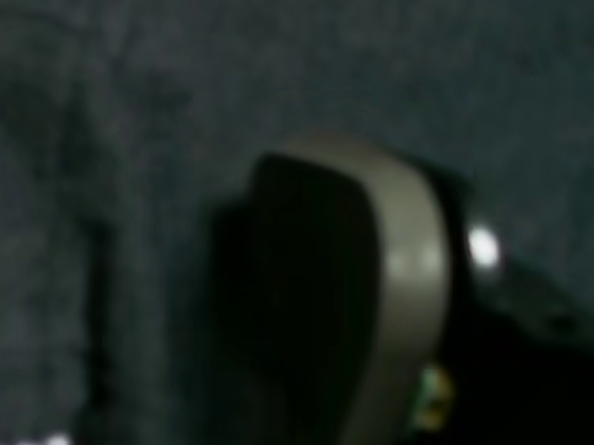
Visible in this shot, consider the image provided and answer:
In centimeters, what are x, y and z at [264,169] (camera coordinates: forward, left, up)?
(10.4, 0.5, 0.7)

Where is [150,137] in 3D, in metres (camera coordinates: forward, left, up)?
(0.104, 0.019, 0.011)

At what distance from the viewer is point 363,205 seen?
87mm

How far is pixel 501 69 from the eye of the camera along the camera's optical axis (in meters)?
0.127

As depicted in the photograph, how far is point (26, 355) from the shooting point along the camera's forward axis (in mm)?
99

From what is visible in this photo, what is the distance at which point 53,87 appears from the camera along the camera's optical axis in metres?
0.097

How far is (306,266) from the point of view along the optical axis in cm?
9.7

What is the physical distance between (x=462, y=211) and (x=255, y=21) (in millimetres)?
41

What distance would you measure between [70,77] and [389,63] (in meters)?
0.047

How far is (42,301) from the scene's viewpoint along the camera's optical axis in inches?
3.95

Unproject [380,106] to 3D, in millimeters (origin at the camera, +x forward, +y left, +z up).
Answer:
(120, -11, 17)

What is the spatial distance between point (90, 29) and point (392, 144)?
0.154 ft

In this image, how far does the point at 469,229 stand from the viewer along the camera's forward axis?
88 mm

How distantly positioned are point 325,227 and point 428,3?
0.047 meters

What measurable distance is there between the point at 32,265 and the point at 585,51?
0.293 ft

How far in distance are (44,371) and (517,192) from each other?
0.074 meters

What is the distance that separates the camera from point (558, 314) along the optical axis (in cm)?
8.4

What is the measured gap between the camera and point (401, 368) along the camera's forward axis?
8.7cm
